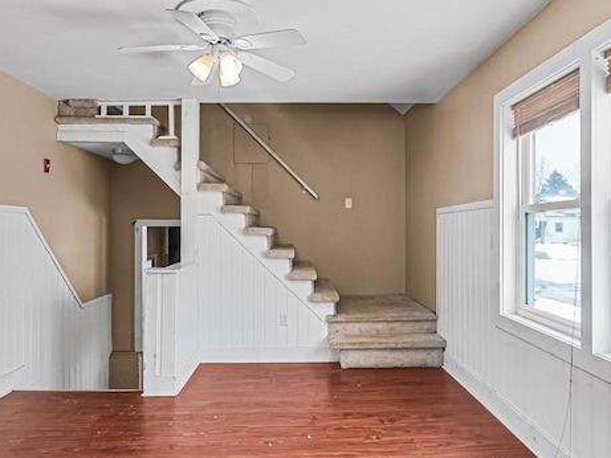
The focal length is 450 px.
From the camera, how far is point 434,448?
8.15 ft

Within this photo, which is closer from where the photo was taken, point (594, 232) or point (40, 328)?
point (594, 232)

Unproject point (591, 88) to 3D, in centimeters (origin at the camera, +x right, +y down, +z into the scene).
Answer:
(125, -62, 205)

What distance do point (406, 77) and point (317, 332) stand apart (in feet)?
7.53

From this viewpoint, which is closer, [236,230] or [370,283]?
[236,230]

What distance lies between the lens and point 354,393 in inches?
129

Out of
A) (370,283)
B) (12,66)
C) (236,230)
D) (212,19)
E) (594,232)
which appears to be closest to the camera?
(594,232)

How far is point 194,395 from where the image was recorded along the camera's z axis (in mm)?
3244

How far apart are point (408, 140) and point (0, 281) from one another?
13.2 feet

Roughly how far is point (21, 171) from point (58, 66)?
924 mm

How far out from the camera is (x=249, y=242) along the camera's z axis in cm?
413

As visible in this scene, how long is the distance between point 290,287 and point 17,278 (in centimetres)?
222

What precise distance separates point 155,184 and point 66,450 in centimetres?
350

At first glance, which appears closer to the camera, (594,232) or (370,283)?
(594,232)

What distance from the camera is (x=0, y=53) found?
9.69 ft

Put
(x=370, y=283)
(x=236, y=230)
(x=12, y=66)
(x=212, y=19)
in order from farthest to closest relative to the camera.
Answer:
(x=370, y=283)
(x=236, y=230)
(x=12, y=66)
(x=212, y=19)

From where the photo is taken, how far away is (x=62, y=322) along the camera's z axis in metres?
4.06

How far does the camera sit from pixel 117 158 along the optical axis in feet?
16.1

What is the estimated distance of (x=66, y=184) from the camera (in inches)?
169

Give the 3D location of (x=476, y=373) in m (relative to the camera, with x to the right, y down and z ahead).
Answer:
(1.23, 1.04, 3.26)

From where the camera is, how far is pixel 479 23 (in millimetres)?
2617

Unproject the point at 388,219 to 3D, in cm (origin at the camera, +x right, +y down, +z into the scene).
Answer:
(94, -11, 513)

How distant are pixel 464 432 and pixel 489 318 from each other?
2.48ft
